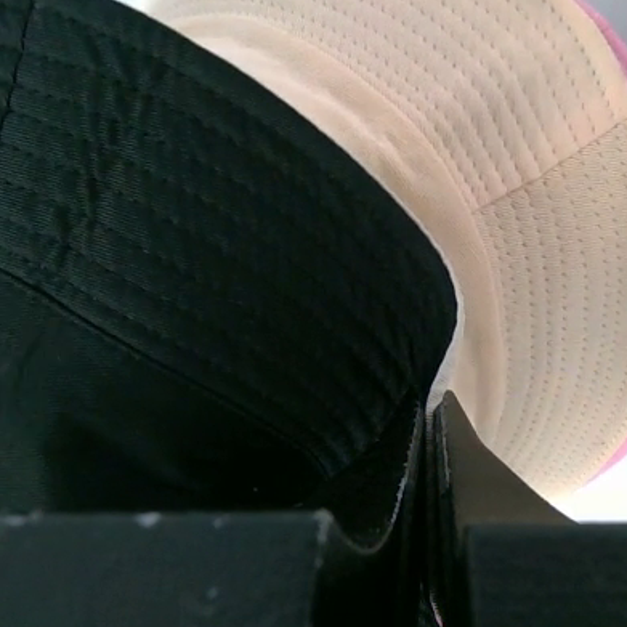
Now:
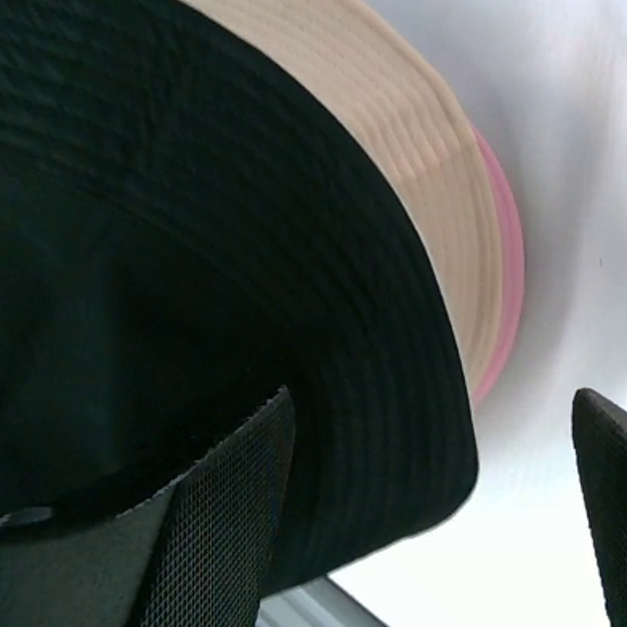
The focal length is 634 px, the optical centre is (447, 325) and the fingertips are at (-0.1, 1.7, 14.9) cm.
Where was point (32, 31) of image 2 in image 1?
out of view
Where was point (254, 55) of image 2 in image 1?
[226, 72]
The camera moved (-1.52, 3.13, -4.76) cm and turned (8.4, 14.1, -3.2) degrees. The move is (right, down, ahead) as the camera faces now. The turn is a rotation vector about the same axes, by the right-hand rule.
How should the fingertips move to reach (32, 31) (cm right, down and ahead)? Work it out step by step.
Same point in image 1: out of view, so can't triangulate
Estimated depth ~ 14.5 cm
Right of the camera ~ -9.7 cm
Down from the camera ~ -6.8 cm
Offset = (right, down, depth) - fingertips = (-9.7, -6.8, 14.5) - (-0.1, 1.7, 14.9) = (-9.6, -8.5, -0.4) cm
Is that point where the fingertips would close? no
